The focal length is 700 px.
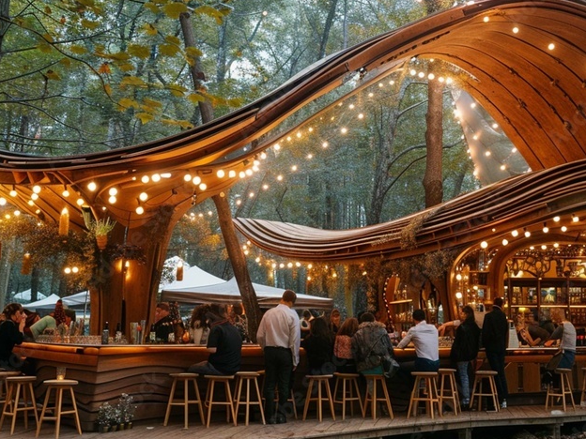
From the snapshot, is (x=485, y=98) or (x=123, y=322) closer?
(x=123, y=322)

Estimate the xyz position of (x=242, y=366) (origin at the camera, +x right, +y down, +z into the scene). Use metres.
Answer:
(-0.64, 1.88, 9.02)

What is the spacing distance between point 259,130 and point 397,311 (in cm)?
736

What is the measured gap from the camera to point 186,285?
57.1ft

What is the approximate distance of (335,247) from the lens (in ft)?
47.2

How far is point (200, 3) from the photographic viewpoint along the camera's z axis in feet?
71.7

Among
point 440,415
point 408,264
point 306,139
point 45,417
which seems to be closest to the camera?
point 45,417

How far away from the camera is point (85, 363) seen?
7.80 metres

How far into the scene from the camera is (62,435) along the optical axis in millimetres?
7411

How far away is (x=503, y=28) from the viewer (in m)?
11.8

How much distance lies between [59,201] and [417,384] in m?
5.60

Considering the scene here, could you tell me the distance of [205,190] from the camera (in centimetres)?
1090

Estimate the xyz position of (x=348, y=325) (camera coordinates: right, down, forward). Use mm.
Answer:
(749, 1412, 9298)

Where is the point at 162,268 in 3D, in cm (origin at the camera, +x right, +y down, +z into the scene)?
(-209, 80, 1149)

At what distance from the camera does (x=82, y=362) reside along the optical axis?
25.8 feet

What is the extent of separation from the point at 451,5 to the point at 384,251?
17.8 feet

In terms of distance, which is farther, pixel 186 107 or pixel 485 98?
pixel 186 107

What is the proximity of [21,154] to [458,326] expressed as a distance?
6.25 metres

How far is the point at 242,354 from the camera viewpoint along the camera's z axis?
29.4ft

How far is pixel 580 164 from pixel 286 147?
14.2m

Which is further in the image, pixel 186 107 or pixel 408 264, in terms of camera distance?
pixel 186 107

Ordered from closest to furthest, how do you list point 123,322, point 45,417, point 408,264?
point 45,417 < point 123,322 < point 408,264

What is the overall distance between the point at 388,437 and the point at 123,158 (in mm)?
4901
